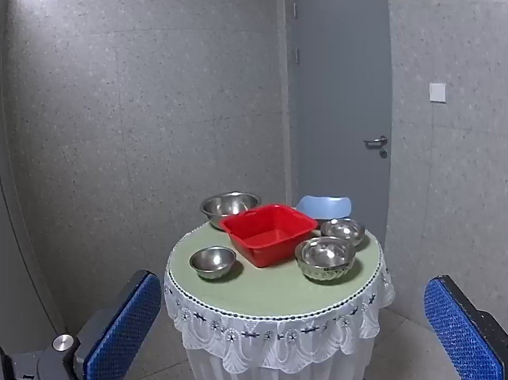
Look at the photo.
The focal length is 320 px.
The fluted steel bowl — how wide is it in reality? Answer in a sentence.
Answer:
For the fluted steel bowl, the width is 13.8 cm.
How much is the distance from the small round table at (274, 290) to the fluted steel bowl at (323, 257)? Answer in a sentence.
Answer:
The distance from the small round table to the fluted steel bowl is 15.0 cm.
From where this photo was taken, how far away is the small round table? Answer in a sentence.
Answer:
The image puts the small round table at a depth of 67.8 cm.
